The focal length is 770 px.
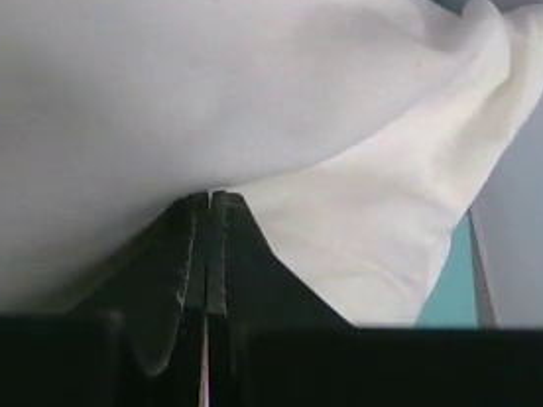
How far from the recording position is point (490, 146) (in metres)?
0.204

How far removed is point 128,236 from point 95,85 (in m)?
0.029

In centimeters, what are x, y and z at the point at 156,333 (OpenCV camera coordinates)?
(-1.2, 1.3, 7.9)

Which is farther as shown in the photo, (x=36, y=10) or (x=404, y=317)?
(x=404, y=317)

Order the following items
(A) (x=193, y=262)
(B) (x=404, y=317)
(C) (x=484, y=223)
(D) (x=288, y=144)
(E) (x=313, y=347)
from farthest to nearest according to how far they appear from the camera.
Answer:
(C) (x=484, y=223), (B) (x=404, y=317), (D) (x=288, y=144), (A) (x=193, y=262), (E) (x=313, y=347)

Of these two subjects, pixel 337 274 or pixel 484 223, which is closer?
pixel 337 274

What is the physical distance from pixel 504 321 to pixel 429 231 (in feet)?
0.546

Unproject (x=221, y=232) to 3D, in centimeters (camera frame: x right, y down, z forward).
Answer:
(-0.8, 0.4, 11.7)

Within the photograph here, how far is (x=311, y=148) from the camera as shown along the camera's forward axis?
15.4 cm

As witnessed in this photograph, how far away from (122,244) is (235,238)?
0.100ft

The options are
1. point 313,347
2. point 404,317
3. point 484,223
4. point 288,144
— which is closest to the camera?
point 313,347

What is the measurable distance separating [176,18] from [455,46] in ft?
0.251

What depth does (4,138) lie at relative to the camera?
0.376ft

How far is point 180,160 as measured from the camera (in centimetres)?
13.7

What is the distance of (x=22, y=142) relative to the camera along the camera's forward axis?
0.117m

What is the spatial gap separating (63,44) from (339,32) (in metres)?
0.060

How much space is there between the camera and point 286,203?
0.162 m

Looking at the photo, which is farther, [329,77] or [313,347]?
[329,77]

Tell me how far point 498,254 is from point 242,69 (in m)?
0.202

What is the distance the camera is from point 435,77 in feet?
0.567

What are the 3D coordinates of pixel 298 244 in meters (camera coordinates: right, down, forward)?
(0.005, 0.008, 0.168)

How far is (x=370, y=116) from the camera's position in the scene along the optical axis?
161mm

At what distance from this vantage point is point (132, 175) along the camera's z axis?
13.2cm
